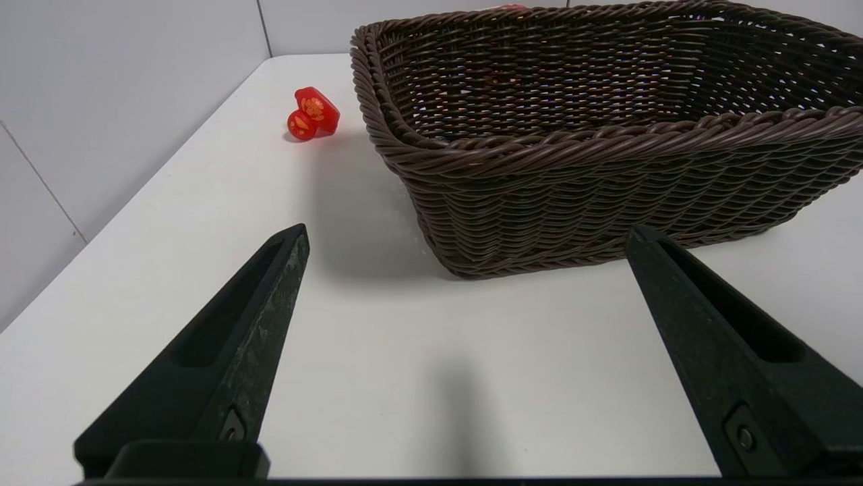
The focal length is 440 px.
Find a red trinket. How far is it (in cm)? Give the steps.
Pixel: (312, 113)
Opposite edges: (307, 140), (320, 93)
Size in pixels = √((320 − 307)² + (140 − 93)²) = 49 px
True size ≈ 5.2 cm
Depth = focal length × true size / size in pixels = 440 × 5.2 / 49 = 46.7 cm
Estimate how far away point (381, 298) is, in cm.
29.1
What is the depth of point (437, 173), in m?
0.20
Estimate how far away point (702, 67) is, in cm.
39.1
